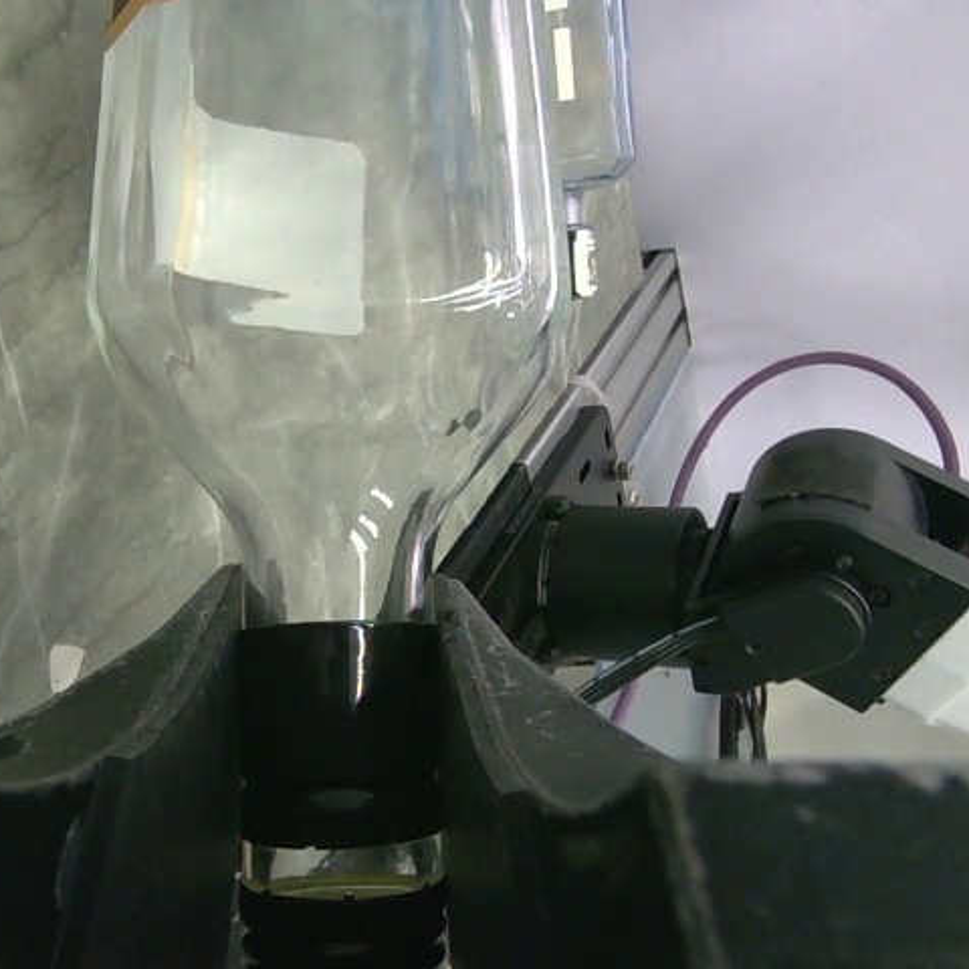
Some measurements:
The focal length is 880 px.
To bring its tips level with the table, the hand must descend 6.5 cm.
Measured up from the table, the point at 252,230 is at 6.9 cm.
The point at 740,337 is 3.3 cm above the table.
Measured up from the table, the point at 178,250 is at 6.0 cm.
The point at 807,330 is 7.3 cm above the table.
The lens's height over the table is 15.2 cm.
